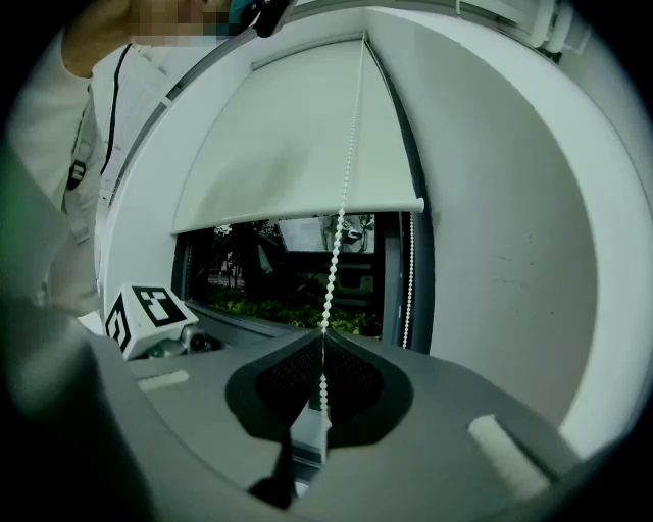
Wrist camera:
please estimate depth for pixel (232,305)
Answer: 737 mm or so.
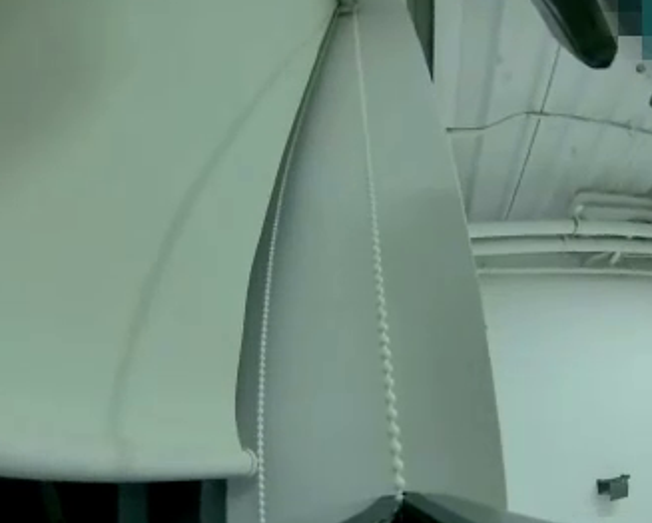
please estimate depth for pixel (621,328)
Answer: 1351 mm or so.
